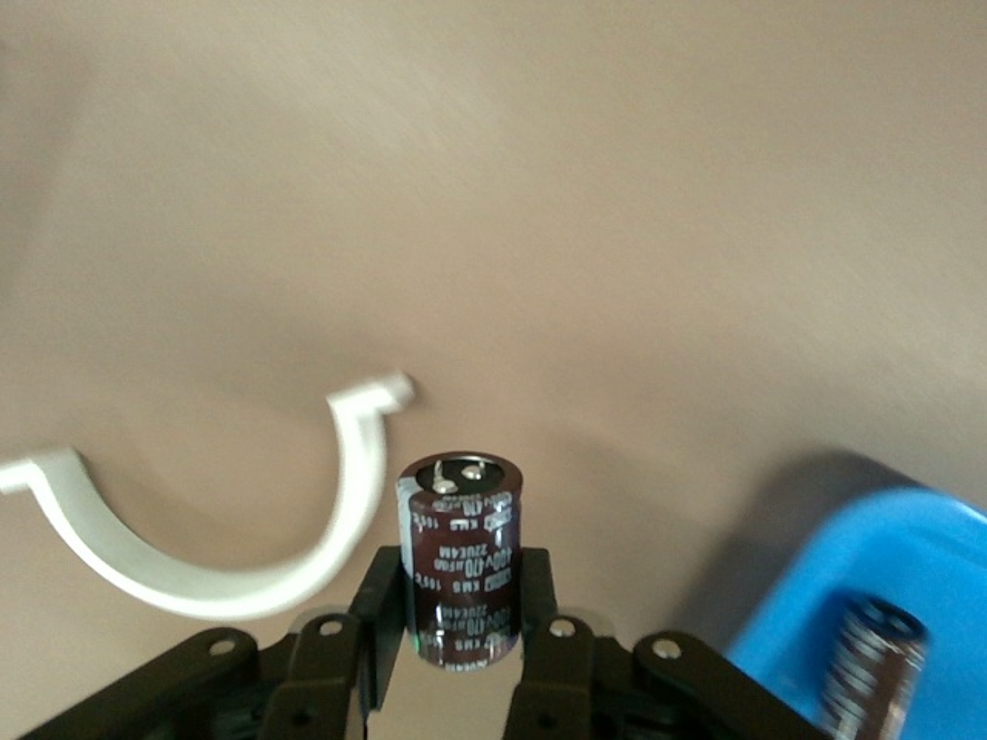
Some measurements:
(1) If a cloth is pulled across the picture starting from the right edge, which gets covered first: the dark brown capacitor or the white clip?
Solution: the dark brown capacitor
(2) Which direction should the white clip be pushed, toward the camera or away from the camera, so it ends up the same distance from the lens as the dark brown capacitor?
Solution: toward the camera
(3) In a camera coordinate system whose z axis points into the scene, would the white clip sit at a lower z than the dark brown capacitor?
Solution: no
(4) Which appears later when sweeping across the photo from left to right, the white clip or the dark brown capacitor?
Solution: the dark brown capacitor
